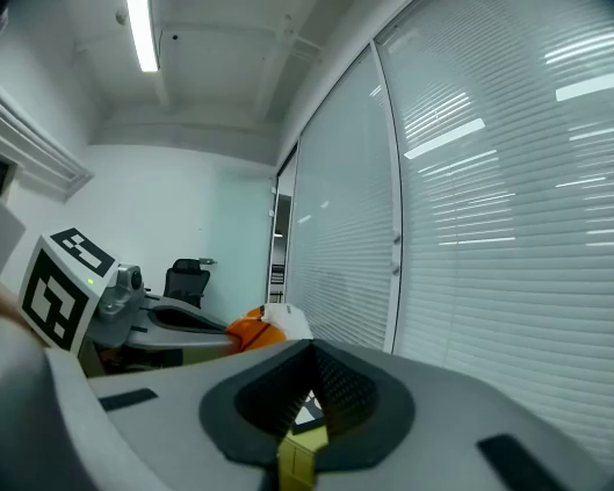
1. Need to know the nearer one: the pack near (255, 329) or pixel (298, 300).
The pack near (255, 329) is closest.
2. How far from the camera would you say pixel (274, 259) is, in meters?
Its depth is about 2.255 meters.
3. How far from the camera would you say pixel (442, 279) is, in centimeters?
That's 36.7 centimeters.
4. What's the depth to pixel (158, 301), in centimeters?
About 14.8 centimeters.
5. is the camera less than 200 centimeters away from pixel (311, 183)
Yes
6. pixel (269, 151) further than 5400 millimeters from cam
No
